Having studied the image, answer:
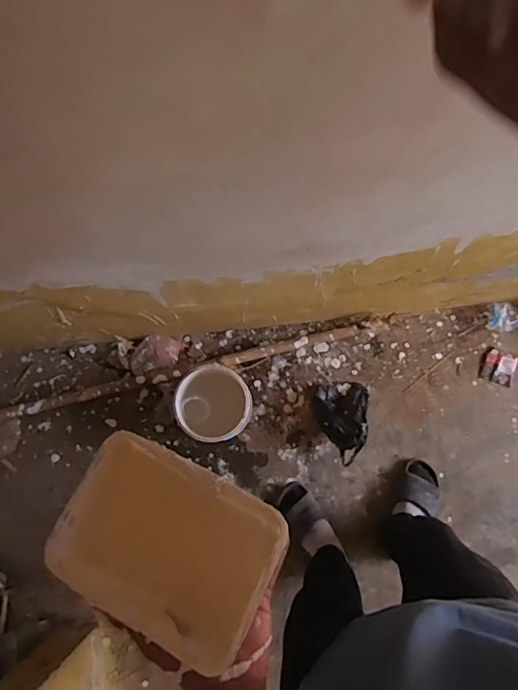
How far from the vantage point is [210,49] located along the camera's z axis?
40.3 cm

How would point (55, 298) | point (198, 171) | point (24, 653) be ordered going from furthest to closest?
point (24, 653), point (55, 298), point (198, 171)

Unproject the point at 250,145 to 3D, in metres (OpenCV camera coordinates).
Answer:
(-0.009, -0.208, 0.522)

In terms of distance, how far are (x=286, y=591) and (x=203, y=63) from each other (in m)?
1.135

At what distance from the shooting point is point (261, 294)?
3.565 feet

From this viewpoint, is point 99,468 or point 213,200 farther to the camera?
point 213,200

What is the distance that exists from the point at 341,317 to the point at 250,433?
39.1 cm

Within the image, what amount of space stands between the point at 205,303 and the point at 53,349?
1.815 feet

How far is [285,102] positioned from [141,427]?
103.3 centimetres

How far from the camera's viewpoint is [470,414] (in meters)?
1.323

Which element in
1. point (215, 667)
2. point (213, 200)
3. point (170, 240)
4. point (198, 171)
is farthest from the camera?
point (170, 240)

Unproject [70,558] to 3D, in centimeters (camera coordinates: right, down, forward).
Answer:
(-14.9, 16.8, 39.2)

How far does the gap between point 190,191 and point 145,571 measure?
43.2 centimetres

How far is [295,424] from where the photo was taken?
1.334 m

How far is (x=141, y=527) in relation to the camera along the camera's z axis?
15.98 inches

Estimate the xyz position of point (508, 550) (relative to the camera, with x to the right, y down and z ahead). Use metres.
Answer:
(0.631, 0.522, 1.266)

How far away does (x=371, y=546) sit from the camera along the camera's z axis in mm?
1261

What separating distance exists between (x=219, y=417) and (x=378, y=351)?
0.475 m

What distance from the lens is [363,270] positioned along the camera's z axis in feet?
3.232

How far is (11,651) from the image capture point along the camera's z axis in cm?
110.5

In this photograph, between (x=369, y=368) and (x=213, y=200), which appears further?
(x=369, y=368)

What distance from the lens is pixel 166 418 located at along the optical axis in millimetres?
1338

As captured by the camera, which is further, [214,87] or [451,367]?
[451,367]
